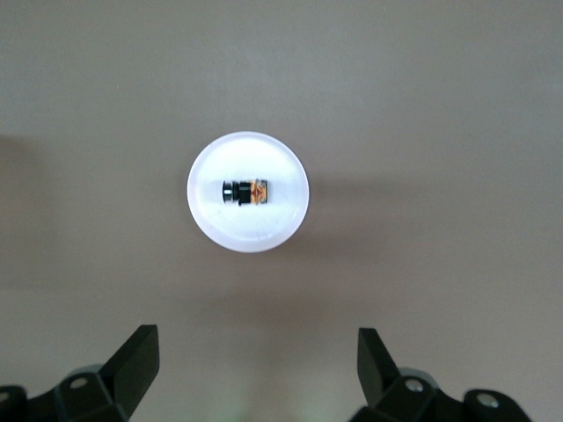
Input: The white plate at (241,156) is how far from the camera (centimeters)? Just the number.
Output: 51.8
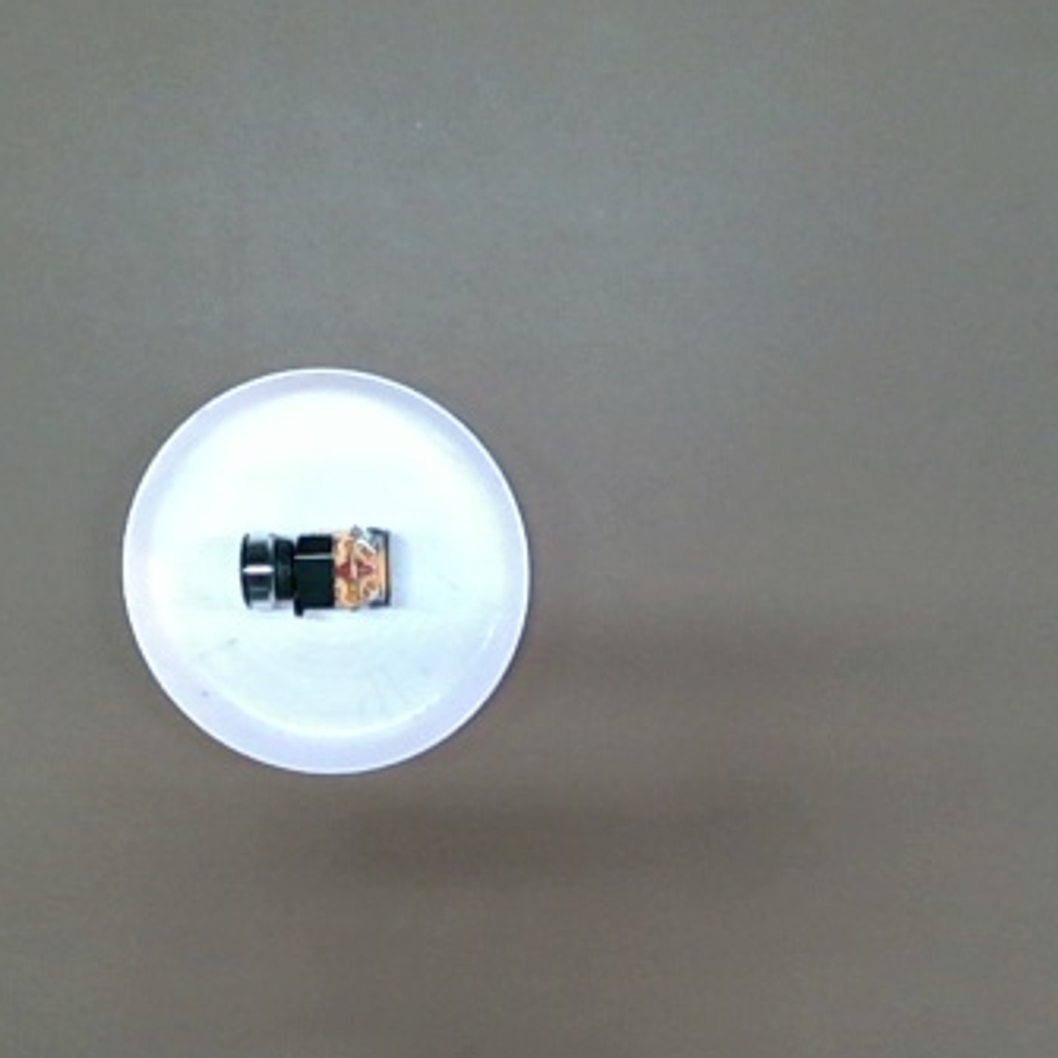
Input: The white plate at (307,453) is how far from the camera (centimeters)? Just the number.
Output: 56.0
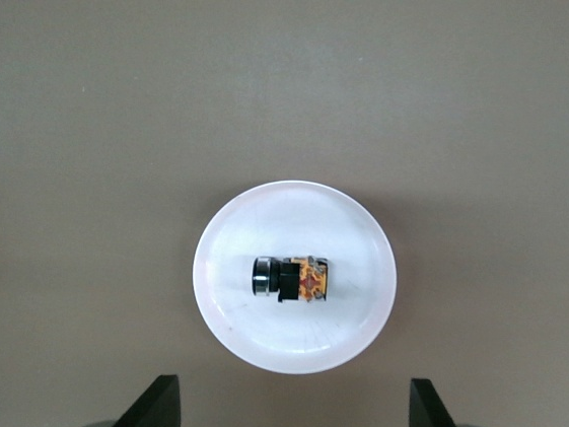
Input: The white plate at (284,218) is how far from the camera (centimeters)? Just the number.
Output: 35.9
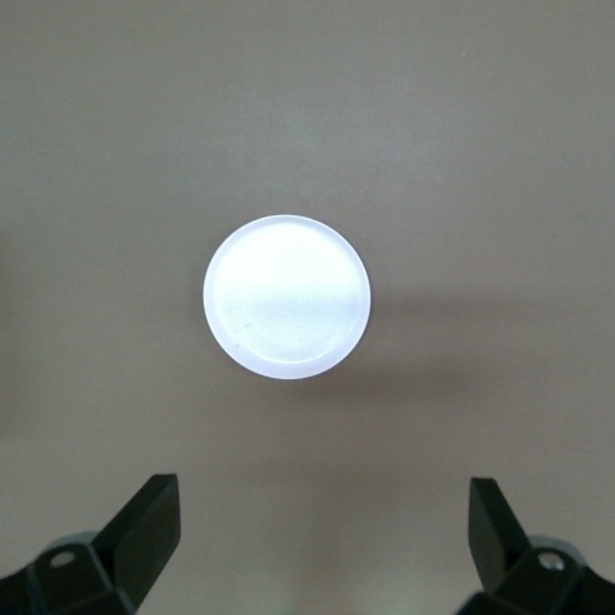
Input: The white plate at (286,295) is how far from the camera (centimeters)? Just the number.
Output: 56.4
